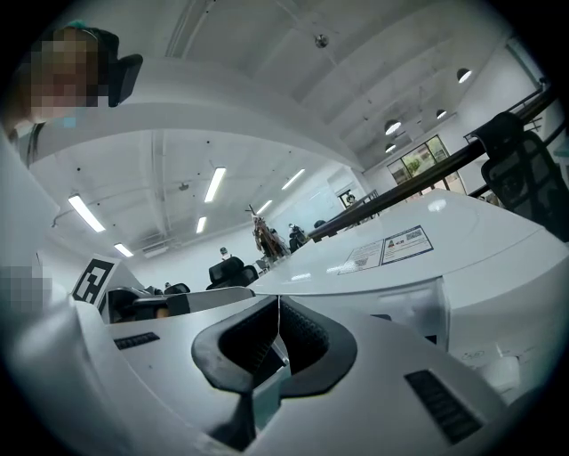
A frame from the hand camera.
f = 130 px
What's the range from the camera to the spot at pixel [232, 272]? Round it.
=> 1.2m
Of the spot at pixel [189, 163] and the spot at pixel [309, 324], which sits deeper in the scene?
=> the spot at pixel [189, 163]
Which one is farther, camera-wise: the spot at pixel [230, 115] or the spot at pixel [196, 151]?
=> the spot at pixel [196, 151]
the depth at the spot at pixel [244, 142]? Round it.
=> 2.9m
